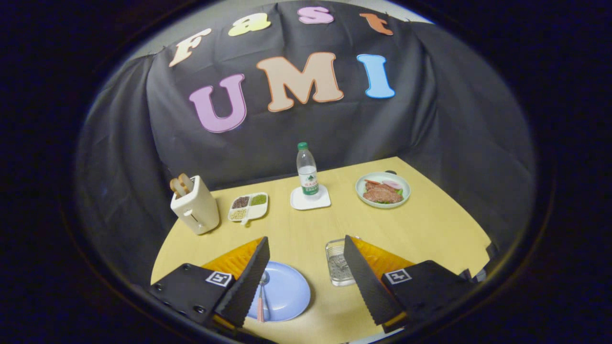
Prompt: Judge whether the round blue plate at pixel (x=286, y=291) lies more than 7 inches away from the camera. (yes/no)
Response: yes

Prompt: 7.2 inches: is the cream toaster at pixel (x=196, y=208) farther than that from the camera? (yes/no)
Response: yes

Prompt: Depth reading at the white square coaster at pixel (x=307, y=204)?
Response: 21 inches

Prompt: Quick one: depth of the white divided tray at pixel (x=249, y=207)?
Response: 21 inches

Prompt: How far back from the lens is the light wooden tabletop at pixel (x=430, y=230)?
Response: 13 inches

